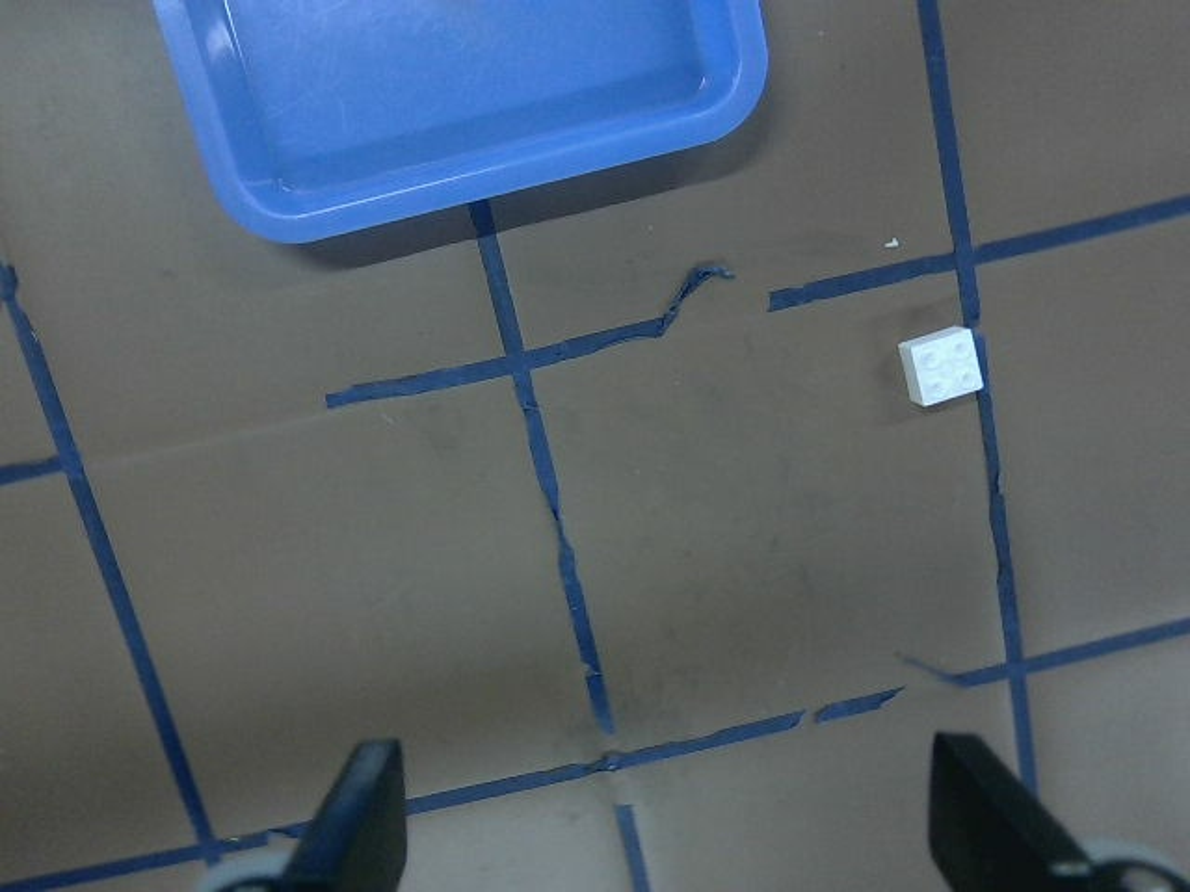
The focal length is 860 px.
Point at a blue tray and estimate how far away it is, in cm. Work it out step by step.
Position in the image: (344, 116)
Edge pixels: (192, 120), (742, 120)
Size in pixels = 742 - 192 = 550 px
Real size ≈ 25.1 cm
Depth = focal length * real size / size in pixels = 860 * 25.1 / 550 = 39.2 cm
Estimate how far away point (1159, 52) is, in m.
0.431
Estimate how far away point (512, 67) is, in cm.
41.7
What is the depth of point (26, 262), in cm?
42.4
